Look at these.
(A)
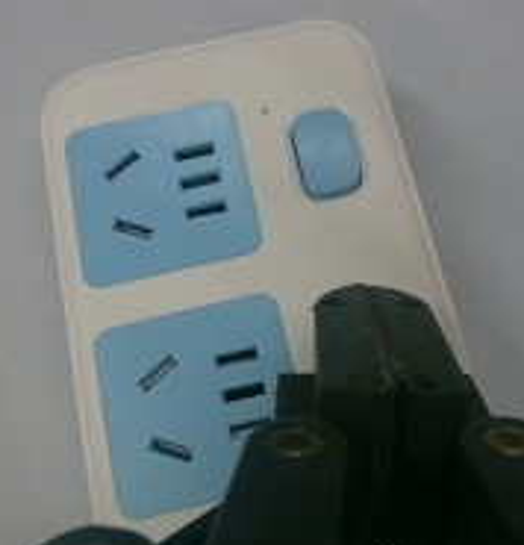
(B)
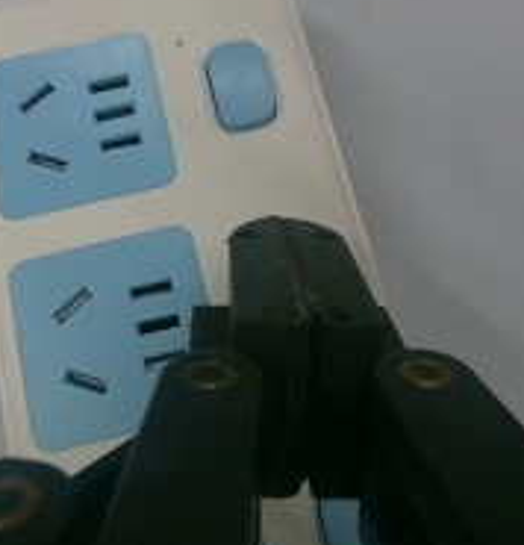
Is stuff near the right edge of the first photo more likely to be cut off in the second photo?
no

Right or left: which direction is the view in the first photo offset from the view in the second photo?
left

